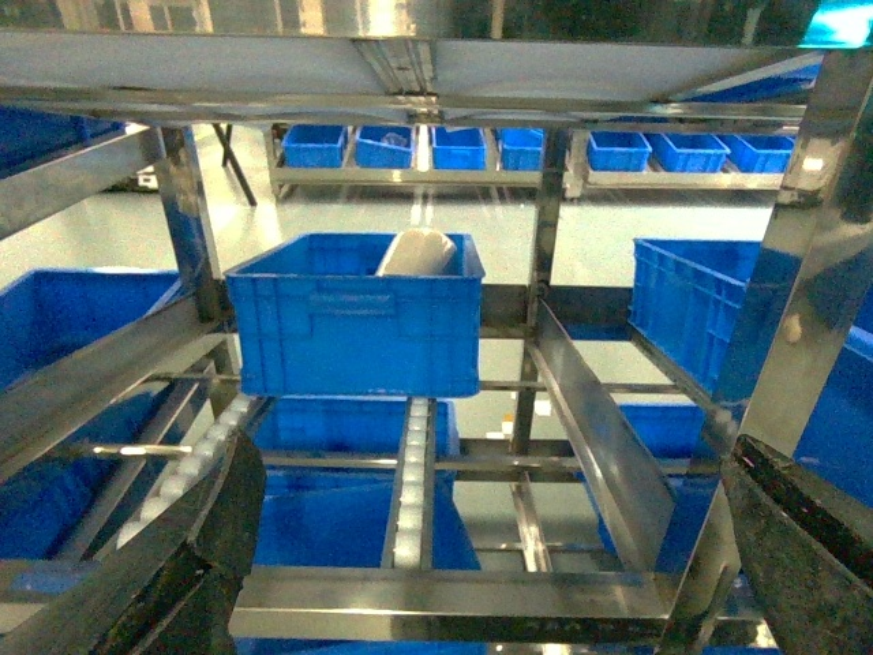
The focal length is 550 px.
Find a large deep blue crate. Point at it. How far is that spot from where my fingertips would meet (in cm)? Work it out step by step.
Where the fingertips would meet: pixel (498, 465), depth ≈ 10.0 cm
Large deep blue crate: pixel (329, 328), depth ≈ 68.2 cm
Ahead = object depth − fingertip depth = 68.2 − 10.0 = 58.2 cm
Right of the fingertips ≈ -15.8 cm
Down from the fingertips ≈ -3.8 cm
Straight-line distance = √(ahead² + right² + down²) = √(58.2² + (-15.8)² + (-3.8)²) = 60.4 cm
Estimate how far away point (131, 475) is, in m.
0.919
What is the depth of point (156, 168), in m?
0.951
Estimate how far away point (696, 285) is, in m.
0.796
